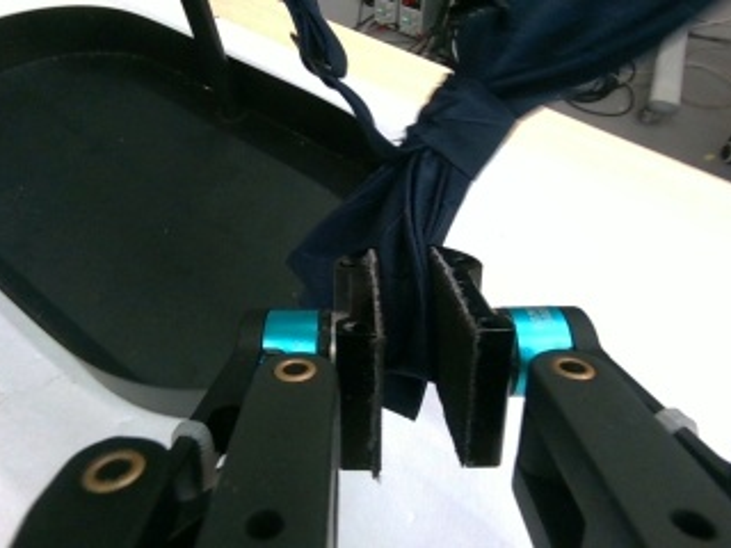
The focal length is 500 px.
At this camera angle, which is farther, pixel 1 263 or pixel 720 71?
pixel 720 71

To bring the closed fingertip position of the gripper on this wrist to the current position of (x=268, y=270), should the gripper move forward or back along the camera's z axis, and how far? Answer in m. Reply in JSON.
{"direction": "forward", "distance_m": 0.100}

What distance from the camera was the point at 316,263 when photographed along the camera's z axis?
0.135m

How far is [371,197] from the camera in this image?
0.411ft

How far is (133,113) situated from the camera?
0.904ft

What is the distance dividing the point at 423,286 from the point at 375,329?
0.030 metres

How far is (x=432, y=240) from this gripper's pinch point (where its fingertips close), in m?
0.018

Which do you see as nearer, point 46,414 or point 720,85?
point 46,414

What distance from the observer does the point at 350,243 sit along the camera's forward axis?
13.2cm

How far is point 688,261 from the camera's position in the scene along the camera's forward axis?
0.222 metres

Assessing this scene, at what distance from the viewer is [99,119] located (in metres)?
0.272

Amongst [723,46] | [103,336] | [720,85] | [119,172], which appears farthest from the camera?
[723,46]

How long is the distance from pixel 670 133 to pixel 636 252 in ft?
4.247

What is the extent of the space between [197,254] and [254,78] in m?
0.101

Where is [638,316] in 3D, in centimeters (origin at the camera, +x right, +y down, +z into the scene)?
(11.1, 1.7, 20.5)

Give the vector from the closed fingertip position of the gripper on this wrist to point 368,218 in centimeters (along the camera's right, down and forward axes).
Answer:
(-0.5, -2.1, 1.5)

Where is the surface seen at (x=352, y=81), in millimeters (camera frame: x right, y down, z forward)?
(-8, -123, 314)

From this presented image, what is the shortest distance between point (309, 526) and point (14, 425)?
0.179 meters

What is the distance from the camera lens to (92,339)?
19.2 cm

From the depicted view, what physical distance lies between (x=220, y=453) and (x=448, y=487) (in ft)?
0.381

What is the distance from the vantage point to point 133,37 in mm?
296

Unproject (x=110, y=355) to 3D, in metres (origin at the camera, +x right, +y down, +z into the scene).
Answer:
(-0.098, 0.031, 0.188)

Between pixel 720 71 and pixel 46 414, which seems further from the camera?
pixel 720 71

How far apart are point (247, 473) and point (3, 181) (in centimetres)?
26.6

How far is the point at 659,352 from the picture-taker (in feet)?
0.640

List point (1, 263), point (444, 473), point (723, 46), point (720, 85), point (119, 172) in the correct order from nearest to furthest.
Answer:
1. point (444, 473)
2. point (1, 263)
3. point (119, 172)
4. point (720, 85)
5. point (723, 46)

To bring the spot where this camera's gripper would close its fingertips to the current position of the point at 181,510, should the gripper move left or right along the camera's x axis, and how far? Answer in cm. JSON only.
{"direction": "left", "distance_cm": 2.7}
